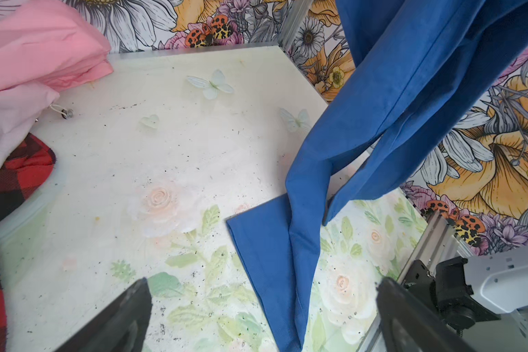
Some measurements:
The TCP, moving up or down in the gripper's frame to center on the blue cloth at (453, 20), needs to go 10.2 cm up.
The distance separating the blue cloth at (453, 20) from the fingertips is 26.2 cm.
